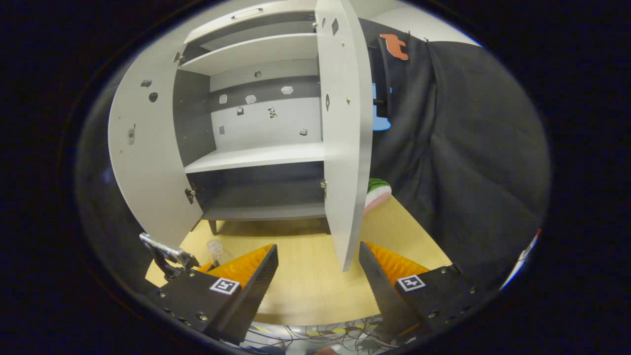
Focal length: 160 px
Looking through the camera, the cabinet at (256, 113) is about 59.9 centimeters away.
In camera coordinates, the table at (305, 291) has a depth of 36.0 centimeters.
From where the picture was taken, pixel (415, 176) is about 91.8 centimeters away.
